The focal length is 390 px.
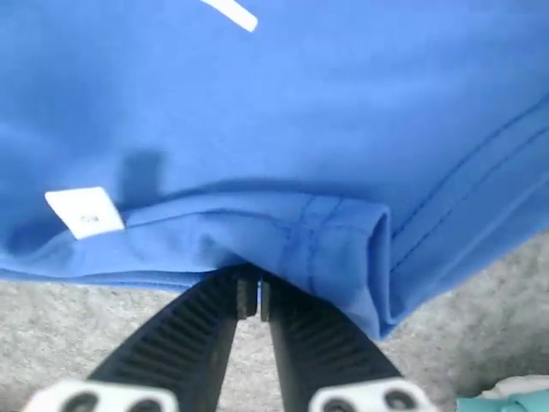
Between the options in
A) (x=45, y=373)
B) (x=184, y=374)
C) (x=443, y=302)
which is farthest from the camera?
(x=45, y=373)

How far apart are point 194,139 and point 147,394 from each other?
69mm

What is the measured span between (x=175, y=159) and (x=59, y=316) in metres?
0.107

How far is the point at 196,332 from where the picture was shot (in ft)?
0.314

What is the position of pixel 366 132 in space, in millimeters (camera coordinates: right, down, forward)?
(24, -21, 109)

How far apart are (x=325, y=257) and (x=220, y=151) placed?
44 millimetres

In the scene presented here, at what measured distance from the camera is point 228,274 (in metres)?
0.121

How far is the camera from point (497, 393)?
16.1 cm

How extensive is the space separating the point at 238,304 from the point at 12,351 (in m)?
0.147

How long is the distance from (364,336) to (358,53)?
0.231 feet

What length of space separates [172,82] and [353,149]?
0.054m

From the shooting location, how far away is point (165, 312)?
10.1 centimetres

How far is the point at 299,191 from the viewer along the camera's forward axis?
12.0cm

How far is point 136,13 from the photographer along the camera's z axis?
0.097m

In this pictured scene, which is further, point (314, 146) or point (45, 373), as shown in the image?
point (45, 373)

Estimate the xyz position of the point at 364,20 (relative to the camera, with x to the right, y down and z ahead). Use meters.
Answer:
(0.020, -0.045, 0.094)

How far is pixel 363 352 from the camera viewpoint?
0.089m

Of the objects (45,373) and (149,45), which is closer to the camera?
(149,45)

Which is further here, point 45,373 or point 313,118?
point 45,373

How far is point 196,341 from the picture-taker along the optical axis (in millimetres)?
93

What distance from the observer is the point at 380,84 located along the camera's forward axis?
4.02 inches

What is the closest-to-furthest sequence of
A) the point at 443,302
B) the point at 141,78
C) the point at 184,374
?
the point at 184,374 → the point at 141,78 → the point at 443,302

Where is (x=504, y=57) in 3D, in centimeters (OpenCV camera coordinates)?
(5.6, -3.7, 9.7)
